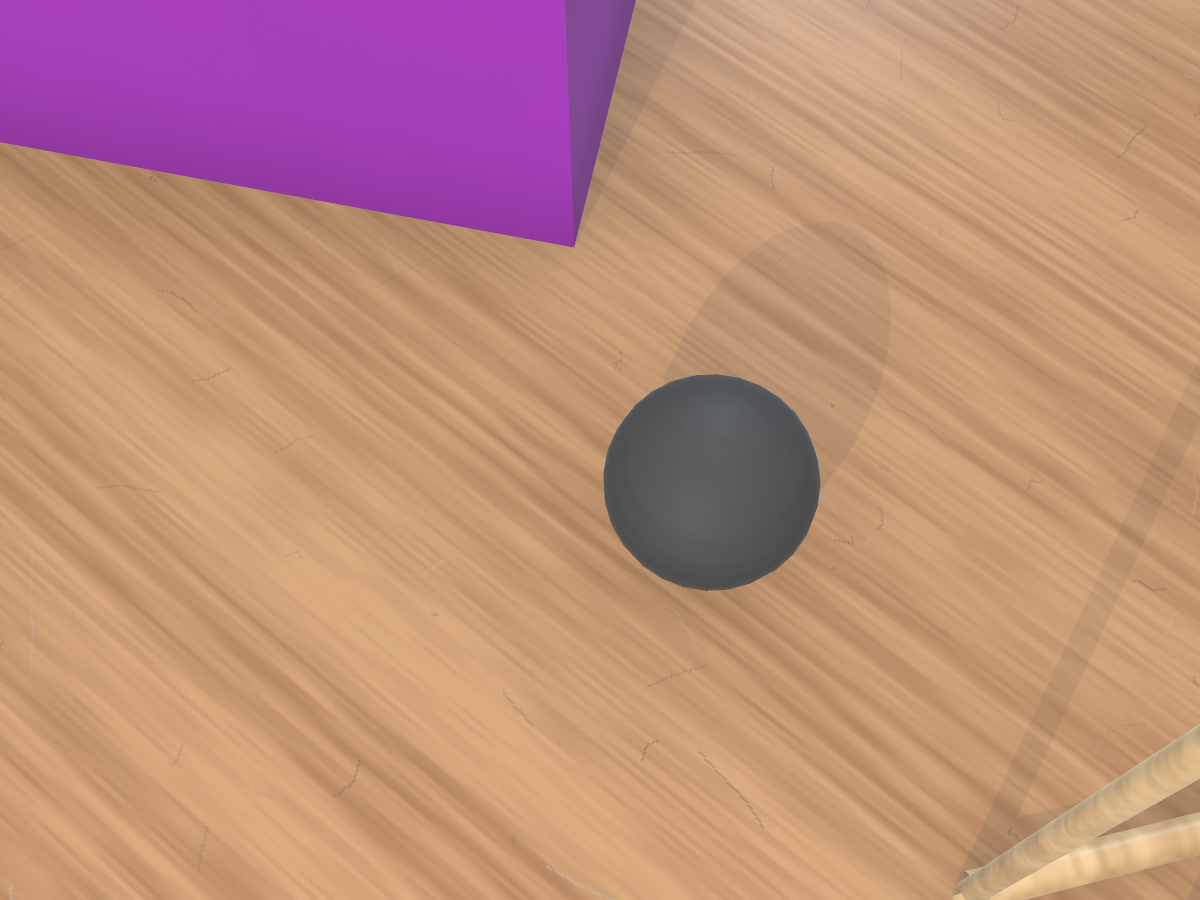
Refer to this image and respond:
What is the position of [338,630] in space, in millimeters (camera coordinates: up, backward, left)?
(-34, -302, 50)

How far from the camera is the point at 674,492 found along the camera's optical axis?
10.78 inches

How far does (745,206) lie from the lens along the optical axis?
0.34 m

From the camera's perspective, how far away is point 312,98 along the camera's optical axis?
0.994 feet

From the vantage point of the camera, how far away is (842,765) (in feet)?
0.96

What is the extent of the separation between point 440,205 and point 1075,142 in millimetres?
138

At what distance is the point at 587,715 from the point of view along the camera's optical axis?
0.970 ft

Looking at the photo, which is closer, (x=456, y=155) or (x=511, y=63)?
(x=511, y=63)

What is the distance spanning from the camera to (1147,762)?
0.596 ft

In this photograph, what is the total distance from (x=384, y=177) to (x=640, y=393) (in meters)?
0.07

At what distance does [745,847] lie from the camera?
0.939ft

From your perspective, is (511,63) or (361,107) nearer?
(511,63)

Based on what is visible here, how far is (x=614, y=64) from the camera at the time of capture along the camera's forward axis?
1.124ft

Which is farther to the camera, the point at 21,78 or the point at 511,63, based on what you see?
the point at 21,78

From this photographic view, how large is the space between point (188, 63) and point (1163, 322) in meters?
0.20

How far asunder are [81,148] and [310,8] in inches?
3.48

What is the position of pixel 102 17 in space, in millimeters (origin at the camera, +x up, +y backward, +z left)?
(80, -293, 92)
